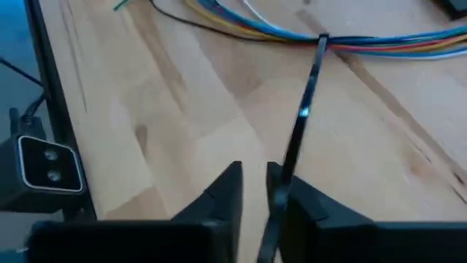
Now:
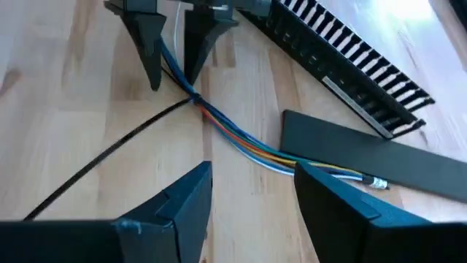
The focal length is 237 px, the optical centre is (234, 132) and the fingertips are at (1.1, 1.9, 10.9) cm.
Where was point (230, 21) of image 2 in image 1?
out of view
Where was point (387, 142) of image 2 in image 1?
out of view
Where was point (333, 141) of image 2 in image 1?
out of view
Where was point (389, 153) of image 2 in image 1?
out of view
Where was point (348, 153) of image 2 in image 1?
out of view
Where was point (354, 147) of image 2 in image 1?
out of view
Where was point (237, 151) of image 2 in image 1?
[404, 61]
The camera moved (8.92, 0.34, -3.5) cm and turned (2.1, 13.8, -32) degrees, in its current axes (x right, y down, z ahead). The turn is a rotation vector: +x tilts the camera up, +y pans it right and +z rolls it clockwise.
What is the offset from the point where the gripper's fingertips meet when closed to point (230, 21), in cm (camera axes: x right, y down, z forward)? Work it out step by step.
Match in image 1: out of view, so can't triangulate
Depth ≈ 22.9 cm
Right of the camera = (x - centre x) · depth / focal length = (230 - 234) · 22.9 / 237 = -0.4 cm
Down from the camera = (y - centre y) · depth / focal length = (21 - 132) · 22.9 / 237 = -10.7 cm
Offset = (right, down, depth) - fingertips = (-0.4, -10.7, 22.9) - (1.1, 1.9, 10.9) = (-1.5, -12.6, 12.0) cm
Is that point where the fingertips would close? no
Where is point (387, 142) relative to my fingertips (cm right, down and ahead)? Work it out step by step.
Match in image 1: out of view, so can't triangulate
Depth ≈ 28.2 cm
Right of the camera ≈ 18.5 cm
Down from the camera ≈ 1.2 cm
Offset = (right, down, depth) - fingertips = (18.5, 1.2, 28.2) - (1.1, 1.9, 10.9) = (17.4, -0.7, 17.3) cm
Is that point where the fingertips would close? no
